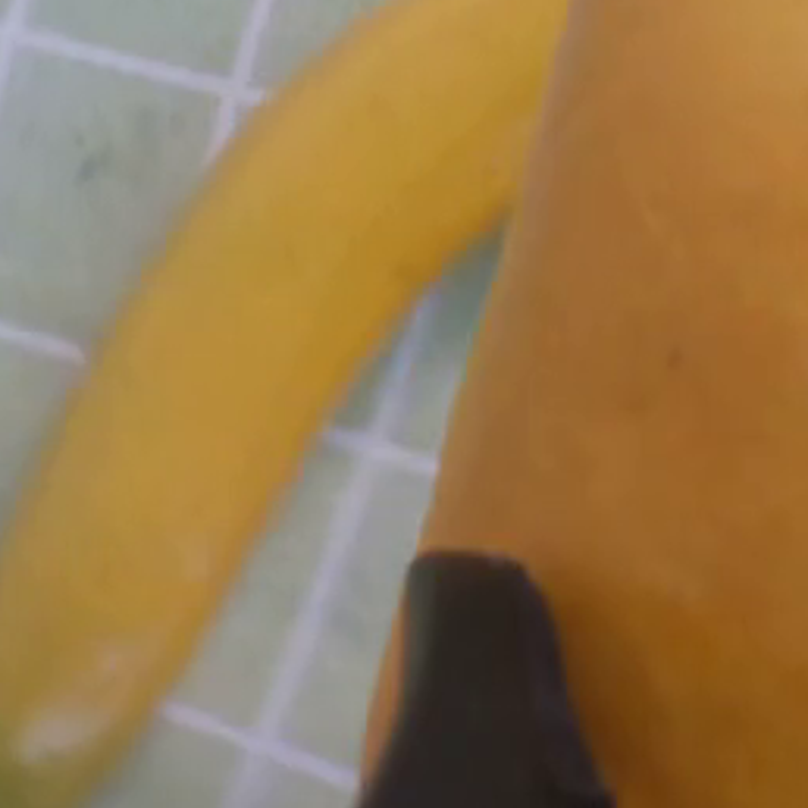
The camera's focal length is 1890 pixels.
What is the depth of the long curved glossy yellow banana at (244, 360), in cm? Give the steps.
Actual span ≈ 3.3 cm
Opposite edges: (139, 286), (323, 416)
Span in the image = √((323 − 139)² + (416 − 286)²) = 225 px
Depth = focal length × actual span / span in the image = 1890 × 3.3 / 225 = 27.7 cm
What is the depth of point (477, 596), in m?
0.103
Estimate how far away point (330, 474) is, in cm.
29.1
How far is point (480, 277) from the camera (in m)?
0.289
